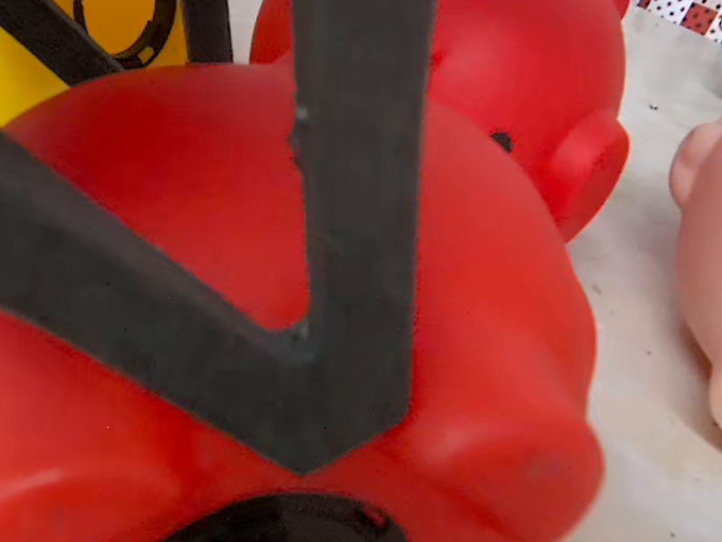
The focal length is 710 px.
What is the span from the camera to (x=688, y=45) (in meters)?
0.477

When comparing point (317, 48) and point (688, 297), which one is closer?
point (317, 48)

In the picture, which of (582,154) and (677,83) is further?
(677,83)

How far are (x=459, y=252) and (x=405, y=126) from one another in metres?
0.036

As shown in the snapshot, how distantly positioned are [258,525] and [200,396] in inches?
0.97

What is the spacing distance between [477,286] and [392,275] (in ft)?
0.089

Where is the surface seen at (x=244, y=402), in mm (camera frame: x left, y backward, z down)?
(12, -69, 12)

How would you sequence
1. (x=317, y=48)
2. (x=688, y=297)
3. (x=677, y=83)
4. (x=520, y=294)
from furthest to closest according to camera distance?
(x=677, y=83)
(x=688, y=297)
(x=520, y=294)
(x=317, y=48)

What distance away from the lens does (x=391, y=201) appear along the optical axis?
66 mm

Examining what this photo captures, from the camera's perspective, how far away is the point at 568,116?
20.3 cm

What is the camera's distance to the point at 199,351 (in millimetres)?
64

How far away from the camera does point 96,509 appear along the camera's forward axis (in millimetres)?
69

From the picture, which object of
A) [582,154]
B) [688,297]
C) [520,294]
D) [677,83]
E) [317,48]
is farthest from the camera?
[677,83]

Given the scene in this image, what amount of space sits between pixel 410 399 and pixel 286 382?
0.018 metres

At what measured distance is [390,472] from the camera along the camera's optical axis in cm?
8.5

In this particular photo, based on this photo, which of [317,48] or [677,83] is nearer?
[317,48]

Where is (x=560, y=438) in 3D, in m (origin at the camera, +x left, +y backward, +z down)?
(-0.022, -0.089, 0.018)

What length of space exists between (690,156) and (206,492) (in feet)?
0.673

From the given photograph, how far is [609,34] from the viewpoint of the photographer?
0.206m

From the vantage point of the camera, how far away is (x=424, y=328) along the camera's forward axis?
8.8 centimetres

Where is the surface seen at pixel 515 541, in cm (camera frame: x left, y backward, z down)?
(-1.9, -10.0, 3.2)

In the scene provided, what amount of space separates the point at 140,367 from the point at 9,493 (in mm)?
18

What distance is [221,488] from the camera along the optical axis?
0.077 m
